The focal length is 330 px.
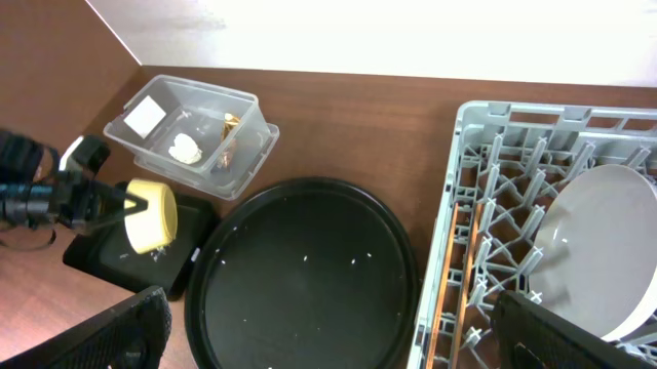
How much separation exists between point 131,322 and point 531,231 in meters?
0.491

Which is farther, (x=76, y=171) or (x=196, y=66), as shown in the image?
(x=196, y=66)

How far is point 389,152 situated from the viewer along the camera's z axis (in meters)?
0.613

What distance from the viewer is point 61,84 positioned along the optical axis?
0.849 metres

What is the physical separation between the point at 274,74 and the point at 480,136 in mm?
521

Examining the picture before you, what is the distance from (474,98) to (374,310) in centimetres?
43.5

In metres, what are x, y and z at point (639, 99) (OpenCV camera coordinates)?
(0.516, -0.138, 0.543)

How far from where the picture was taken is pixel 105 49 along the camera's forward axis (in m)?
0.936

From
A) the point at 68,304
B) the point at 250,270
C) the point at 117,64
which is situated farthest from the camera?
the point at 117,64

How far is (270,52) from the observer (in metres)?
0.798

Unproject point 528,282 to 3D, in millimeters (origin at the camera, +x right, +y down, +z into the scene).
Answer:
(259, 127, 422)

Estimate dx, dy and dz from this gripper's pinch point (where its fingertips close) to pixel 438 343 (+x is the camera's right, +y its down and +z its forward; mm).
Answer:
(142, 166, 319)

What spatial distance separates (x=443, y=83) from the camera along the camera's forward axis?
0.673 meters

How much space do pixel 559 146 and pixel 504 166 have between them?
8.2 centimetres

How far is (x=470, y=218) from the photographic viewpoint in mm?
489

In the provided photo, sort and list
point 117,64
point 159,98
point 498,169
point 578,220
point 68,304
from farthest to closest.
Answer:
point 117,64 > point 159,98 > point 68,304 > point 498,169 > point 578,220

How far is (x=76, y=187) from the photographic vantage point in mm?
434

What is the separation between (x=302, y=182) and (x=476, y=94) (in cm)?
37.4

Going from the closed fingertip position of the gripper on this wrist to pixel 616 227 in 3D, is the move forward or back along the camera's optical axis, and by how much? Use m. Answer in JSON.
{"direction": "forward", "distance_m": 0.219}

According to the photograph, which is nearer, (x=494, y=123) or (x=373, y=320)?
(x=373, y=320)

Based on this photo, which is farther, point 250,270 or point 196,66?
point 196,66

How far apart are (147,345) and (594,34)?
27.21 inches

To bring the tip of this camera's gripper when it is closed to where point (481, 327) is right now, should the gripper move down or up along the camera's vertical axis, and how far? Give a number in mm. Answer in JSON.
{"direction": "down", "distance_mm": 145}

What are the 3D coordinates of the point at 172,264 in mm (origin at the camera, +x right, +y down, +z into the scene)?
(-273, 146, 593)

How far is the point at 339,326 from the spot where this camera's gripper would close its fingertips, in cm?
40.6

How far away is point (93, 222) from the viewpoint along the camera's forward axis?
448 mm

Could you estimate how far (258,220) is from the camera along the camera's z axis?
597 mm
